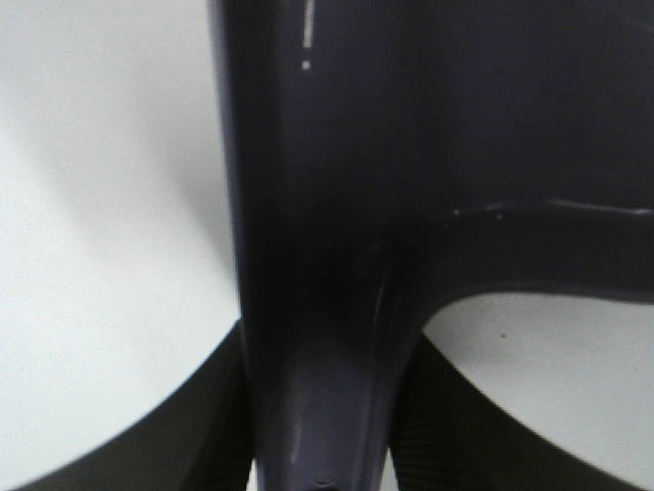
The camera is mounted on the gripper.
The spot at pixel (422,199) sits 12 cm from the camera.
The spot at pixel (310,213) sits 12 cm from the camera.
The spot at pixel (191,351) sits 14 cm from the camera.
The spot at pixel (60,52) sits 9 cm from the camera.
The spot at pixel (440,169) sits 11 cm from the camera.
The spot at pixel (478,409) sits 8 cm from the camera.
